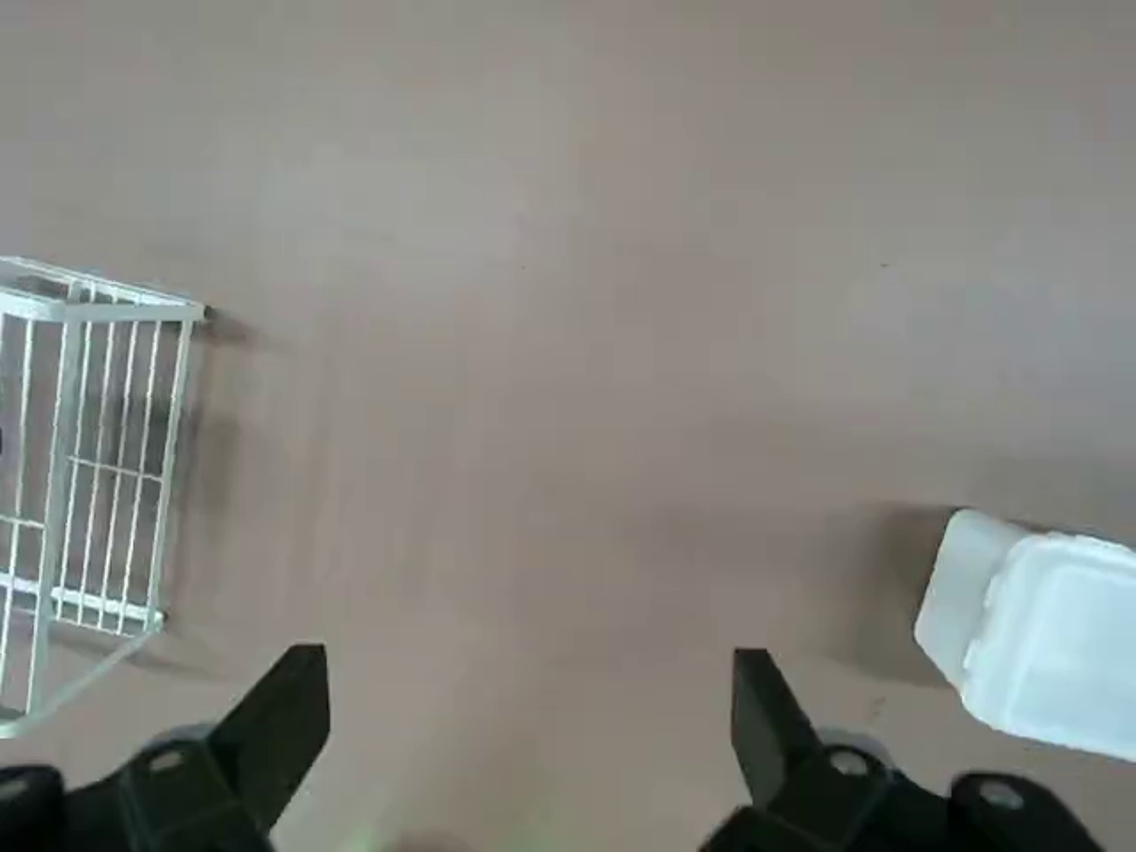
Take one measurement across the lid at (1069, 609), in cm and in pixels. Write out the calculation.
Physical size ~ 14.8 cm
Edges: (1043, 739), (1085, 537)
Size in the image = sqrt((1085 - 1043)**2 + (739 - 537)**2) = 206 px
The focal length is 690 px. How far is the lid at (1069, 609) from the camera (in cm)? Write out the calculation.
Depth = focal length * physical size / size in the image = 690 * 14.8 / 206 = 49.6 cm
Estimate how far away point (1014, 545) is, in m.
0.500
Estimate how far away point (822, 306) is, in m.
0.576
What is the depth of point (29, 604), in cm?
65.1
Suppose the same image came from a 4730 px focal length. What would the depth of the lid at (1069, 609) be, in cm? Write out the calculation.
Depth = focal length * physical size / size in the image = 4730 * 14.8 / 206 = 339.8 cm
